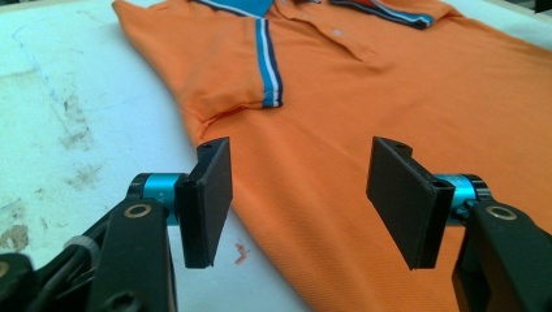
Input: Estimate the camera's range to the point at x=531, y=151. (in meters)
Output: Maybe 0.22 m.
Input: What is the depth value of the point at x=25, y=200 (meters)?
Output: Roughly 0.16 m from the viewpoint.
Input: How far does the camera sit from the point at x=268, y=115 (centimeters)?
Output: Around 22 cm.
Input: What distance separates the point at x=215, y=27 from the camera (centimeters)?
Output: Somewhere near 30 cm.
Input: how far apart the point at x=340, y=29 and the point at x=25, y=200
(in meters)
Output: The distance is about 0.32 m.
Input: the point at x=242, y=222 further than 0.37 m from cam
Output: no
